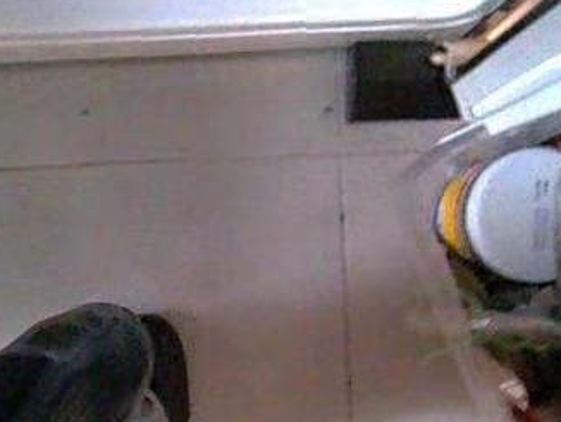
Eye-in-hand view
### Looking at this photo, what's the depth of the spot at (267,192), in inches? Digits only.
24.7

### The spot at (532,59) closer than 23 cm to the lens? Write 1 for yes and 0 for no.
0

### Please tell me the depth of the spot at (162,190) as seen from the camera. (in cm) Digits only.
62.3

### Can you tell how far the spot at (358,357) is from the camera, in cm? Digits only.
62.6

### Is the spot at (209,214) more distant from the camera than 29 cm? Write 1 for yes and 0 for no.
1

